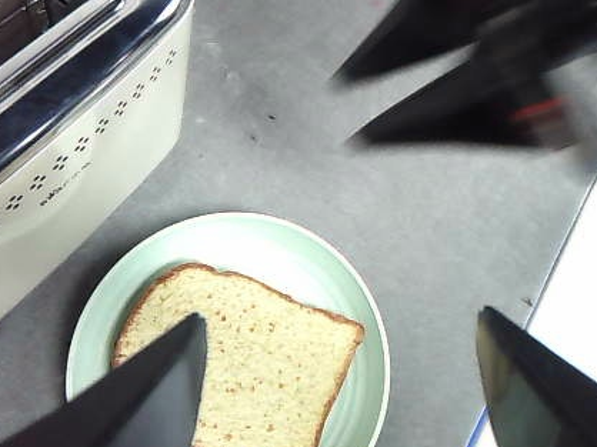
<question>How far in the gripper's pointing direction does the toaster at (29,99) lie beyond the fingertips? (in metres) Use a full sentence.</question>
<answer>For the fingertips to be even with the toaster at (29,99), the arm must advance 0.167 metres.</answer>
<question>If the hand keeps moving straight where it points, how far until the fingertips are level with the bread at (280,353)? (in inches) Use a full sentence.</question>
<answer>Moving straight along its axis, the tool tip reaches the level of the bread at (280,353) after 10.0 inches.</answer>
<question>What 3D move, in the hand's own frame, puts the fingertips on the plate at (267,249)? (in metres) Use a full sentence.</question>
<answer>In the end effector's own frame, reaching the plate at (267,249) takes a move of 0.056 metres left, 0.146 metres down and 0.315 metres forward.</answer>
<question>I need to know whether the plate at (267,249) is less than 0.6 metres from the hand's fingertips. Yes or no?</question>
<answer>yes</answer>
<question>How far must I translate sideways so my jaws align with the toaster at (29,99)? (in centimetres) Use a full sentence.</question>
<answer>Relative to the jaws, the side-to-side position of the toaster at (29,99) is 13.5 centimetres left.</answer>
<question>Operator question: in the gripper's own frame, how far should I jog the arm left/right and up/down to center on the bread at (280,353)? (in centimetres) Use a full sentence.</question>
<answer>The sideways and vertical offset from the gripper's axis to the bread at (280,353) is 4.2 centimetres left and 19.0 centimetres down.</answer>
